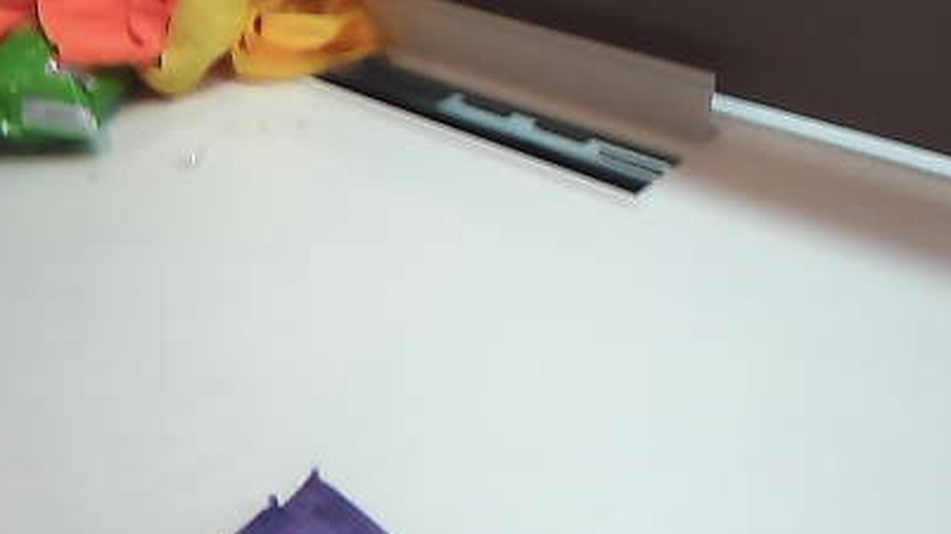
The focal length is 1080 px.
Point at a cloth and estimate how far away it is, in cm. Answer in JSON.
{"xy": [107, 3], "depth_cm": 91.2}
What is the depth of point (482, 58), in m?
0.918
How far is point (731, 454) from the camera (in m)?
0.547
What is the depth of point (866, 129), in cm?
75.0
